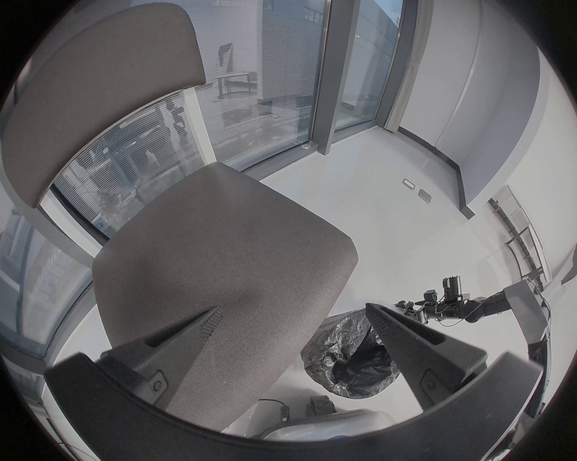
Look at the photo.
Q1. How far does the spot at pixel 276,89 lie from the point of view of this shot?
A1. 664 mm

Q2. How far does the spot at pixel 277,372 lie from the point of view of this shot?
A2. 133 mm

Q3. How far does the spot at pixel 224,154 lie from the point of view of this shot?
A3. 738 mm

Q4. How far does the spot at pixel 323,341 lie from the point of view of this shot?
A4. 315 mm

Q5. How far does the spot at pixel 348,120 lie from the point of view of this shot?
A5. 1335 mm

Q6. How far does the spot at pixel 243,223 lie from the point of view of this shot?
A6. 223 mm

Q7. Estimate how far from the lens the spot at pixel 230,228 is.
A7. 216 mm

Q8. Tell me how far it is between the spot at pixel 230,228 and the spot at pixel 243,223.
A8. 20 mm

